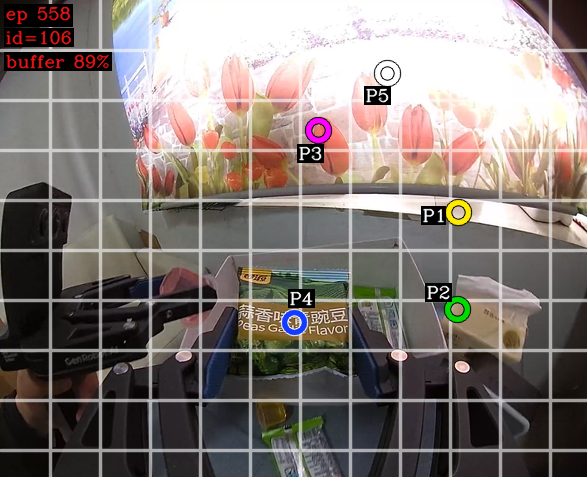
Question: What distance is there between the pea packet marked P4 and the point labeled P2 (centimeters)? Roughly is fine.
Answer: 25 centimeters.

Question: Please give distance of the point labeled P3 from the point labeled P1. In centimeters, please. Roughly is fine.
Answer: 30 centimeters.

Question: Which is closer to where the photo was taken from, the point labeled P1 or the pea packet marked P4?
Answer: The pea packet marked P4.

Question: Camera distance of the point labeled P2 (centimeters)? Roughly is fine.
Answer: 23 centimeters.

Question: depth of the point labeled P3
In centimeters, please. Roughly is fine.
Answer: 34 centimeters.

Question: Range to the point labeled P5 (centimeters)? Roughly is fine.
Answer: 23 centimeters.

